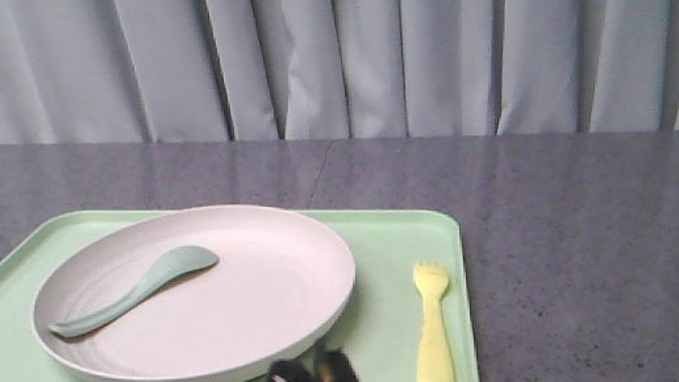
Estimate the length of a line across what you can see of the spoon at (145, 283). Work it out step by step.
Actual size ≈ 13.7 cm
Endpoints: (54, 335), (207, 249)
Apparent size = √((207 − 54)² + (335 − 249)²) = 176 px
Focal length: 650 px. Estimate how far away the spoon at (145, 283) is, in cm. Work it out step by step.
Distance from the camera = focal length × actual size / apparent size = 650 × 13.7 / 176 = 50.6 cm
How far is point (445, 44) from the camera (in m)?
0.729
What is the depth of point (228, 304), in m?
0.474
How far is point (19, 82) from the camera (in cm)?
83.9
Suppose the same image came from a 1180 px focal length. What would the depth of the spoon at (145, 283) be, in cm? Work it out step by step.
Distance from the camera = focal length × actual size / apparent size = 1180 × 13.7 / 176 = 91.9 cm
